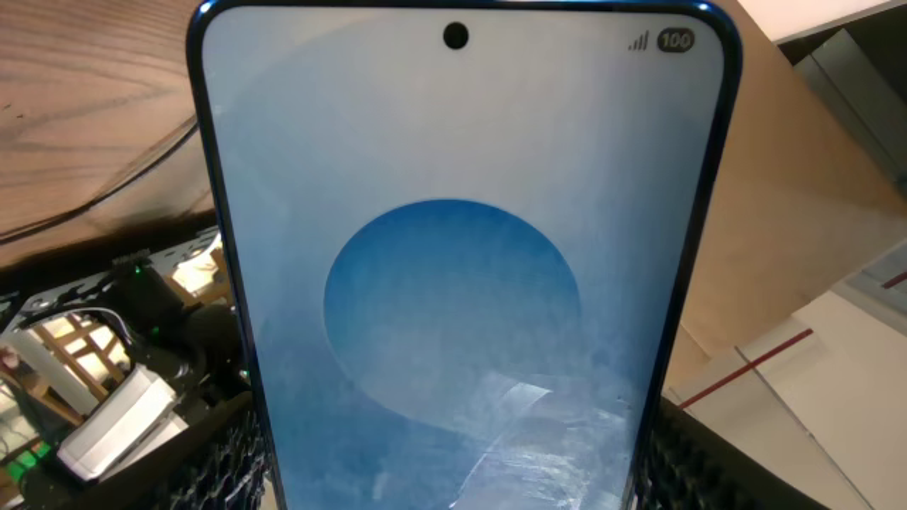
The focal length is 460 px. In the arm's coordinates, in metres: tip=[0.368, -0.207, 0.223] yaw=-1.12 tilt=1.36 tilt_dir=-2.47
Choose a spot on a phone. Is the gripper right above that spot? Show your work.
Phone: pixel (454, 269)
Going straight down, the gripper lands at: (452, 418)
Gap right in the picture ≈ 0.024 m
Gap up in the picture ≈ 0.015 m
Picture right, in the arm's axes = (cos(yaw), sin(yaw)) = (cos(-1.12), sin(-1.12)) = (0.436, -0.900)
Picture up, in the arm's axes = (-sin(yaw), cos(yaw)) = (0.900, 0.436)
Move = gap right × picture right + gap up × picture up = 0.024 × (0.436, -0.900) + 0.015 × (0.900, 0.436) = (0.024, -0.015) m
Target = tip + move = (0.368, -0.207) + (0.024, -0.015) = (0.392, -0.222) m
Distance to move = √(0.024² + (-0.015)²) = 0.028 m
Lined up (within 0.02 m)? 0.028 ≥ 0.02, so no
